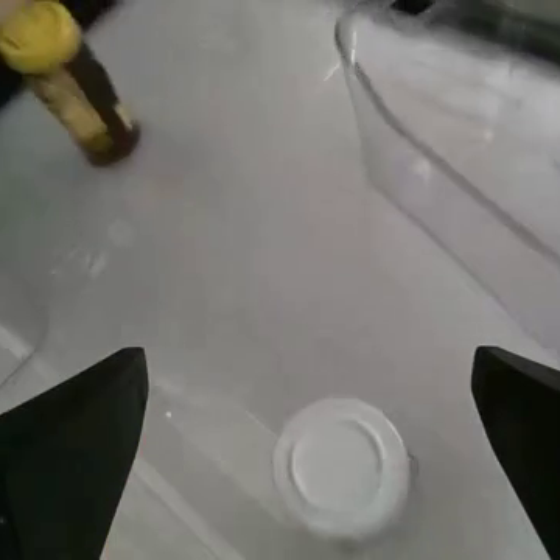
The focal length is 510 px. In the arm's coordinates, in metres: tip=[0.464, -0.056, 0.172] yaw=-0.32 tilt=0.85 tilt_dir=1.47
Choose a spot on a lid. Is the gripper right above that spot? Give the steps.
Lid: at (339, 461)
Spot straight below the gripper: (345, 424)
Gap right in the image: about -0.003 m
Gap up in the image: about -0.011 m
Image right, in the arm's axes = (cos(yaw), sin(yaw)) = (cos(-0.32), sin(-0.32)) = (0.949, -0.315)
Image up, in the arm's axes = (-sin(yaw), cos(yaw)) = (0.315, 0.949)
Move = gap right * image right + gap up * image up = -0.003 * (0.949, -0.315) + (-0.011) * (0.315, 0.949) = (-0.006, -0.009) m
Goal = tip + move = (0.464, -0.056) + (-0.006, -0.009) = (0.458, -0.065) m
Length of the move = sqrt((-0.006)^2 + (-0.009)^2) = 0.011 m
Lined up (within 0.02 m)? 0.011 < 0.02, so yes
